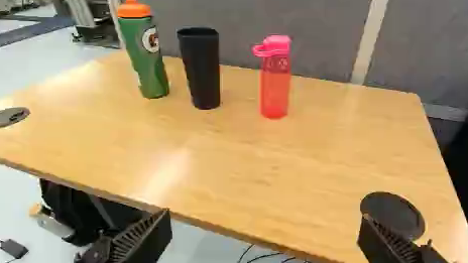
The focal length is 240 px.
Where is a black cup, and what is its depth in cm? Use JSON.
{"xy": [199, 68], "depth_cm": 53.3}
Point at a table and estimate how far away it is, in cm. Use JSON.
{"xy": [236, 154], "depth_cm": 47.8}
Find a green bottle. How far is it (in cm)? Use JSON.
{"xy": [143, 50], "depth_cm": 56.4}
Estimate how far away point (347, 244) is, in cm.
33.2
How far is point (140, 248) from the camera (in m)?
0.138
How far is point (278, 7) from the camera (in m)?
0.717
